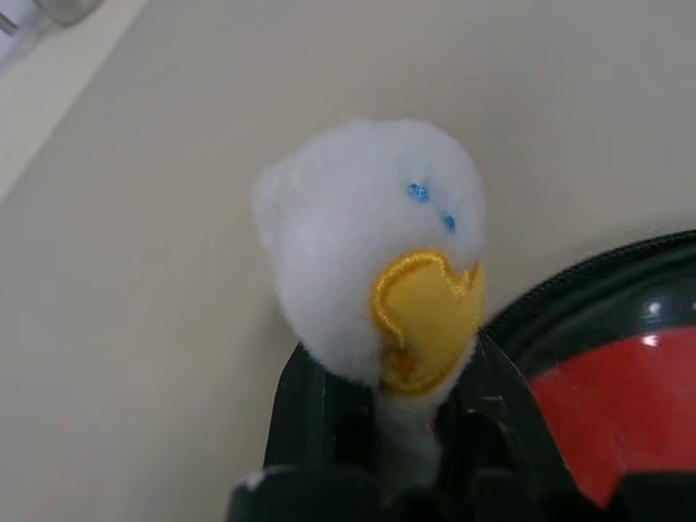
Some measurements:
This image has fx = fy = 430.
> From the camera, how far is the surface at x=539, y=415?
Approx. 6.4 cm
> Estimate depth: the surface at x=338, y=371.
Approx. 6.5 cm
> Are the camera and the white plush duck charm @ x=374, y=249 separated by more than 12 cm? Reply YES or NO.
NO
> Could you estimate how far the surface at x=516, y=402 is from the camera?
Approx. 6.5 cm
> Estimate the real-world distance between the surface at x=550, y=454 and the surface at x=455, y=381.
Approx. 1.6 cm
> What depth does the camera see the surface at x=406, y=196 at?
Approx. 6.7 cm
